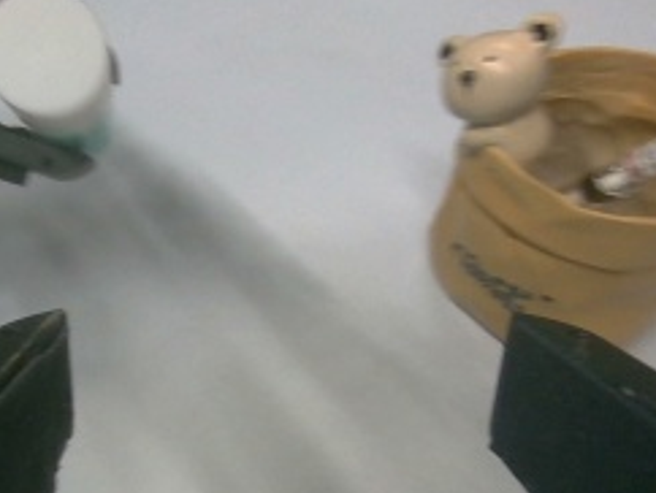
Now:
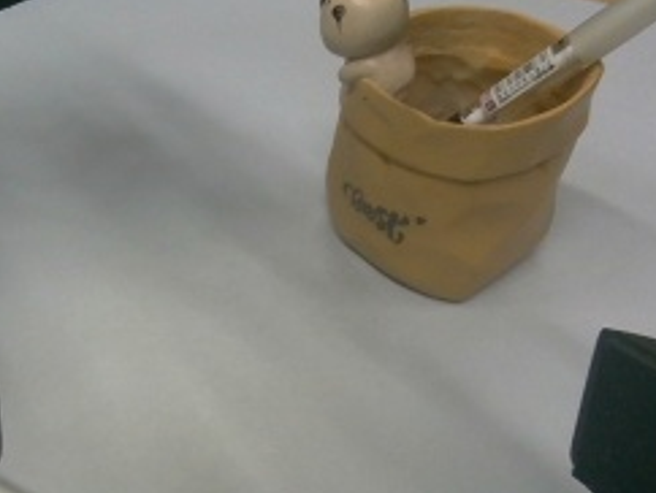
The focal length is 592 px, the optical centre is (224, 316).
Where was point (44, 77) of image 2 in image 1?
[117, 85]
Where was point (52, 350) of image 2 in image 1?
[144, 407]
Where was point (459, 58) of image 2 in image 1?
[593, 103]
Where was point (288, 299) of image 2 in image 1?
[388, 359]
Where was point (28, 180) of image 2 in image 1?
[107, 207]
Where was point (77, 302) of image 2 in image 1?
[165, 352]
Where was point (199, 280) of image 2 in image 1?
[291, 332]
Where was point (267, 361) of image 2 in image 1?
[367, 432]
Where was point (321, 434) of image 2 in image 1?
out of view
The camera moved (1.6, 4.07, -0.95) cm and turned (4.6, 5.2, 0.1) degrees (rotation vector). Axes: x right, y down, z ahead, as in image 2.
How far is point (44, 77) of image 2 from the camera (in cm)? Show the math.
In image 1: (117, 85)
Lens distortion: small
Without the rotation = (117, 85) rotated by (-4.6, -5.2, -0.1) degrees = (64, 134)
Disparity in y = 134 - 77 = 57 px
Pixels from centre = 134 - 316 = -182 px
Depth = (focal length * move down - pixels from centre * move ahead) / disparity = (592 * 4.07 - (-182) * (-0.95)) / 57 = (2409.44 - 172.9) / 57 = 2236.54 / 57 = 39.2 cm
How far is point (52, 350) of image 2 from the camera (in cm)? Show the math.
In image 1: (144, 407)
Lens distortion: small
Without the rotation = (144, 407) rotated by (-4.6, -5.2, -0.1) degrees = (87, 459)
Disparity in y = 459 - 350 = 109 px
Pixels from centre = 459 - 316 = 143 px
Depth = (focal length * move down - pixels from centre * move ahead) / disparity = (592 * 4.07 - 143 * (-0.95)) / 109 = (2409.44 - (-135.85)) / 109 = 2545.29 / 109 = 23.4 cm
